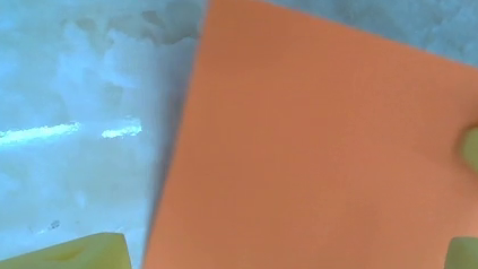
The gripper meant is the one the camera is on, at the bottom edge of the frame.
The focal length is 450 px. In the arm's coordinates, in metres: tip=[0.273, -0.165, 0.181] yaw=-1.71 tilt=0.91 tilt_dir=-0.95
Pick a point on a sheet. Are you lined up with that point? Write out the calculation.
Sheet: pixel (326, 192)
Where the gripper would land if lowered straight down: (53, 193)
Gap right in the image ≈ 0.092 m
Gap up in the image ≈ 0.003 m
Image right, in the arm's axes = (cos(yaw), sin(yaw)) = (cos(-1.71), sin(-1.71)) = (-0.139, -0.990)
Image up, in the arm's axes = (-sin(yaw), cos(yaw)) = (0.990, -0.139)
Move = gap right × image right + gap up × image up = 0.092 × (-0.139, -0.990) + 0.003 × (0.990, -0.139) = (-0.010, -0.091) m
New position = tip + move = (0.273, -0.165) + (-0.010, -0.091) = (0.263, -0.256) m
Distance to move = √((-0.010)² + (-0.091)²) = 0.092 m
Lined up (within 0.02 m)? 0.092 ≥ 0.02, so no
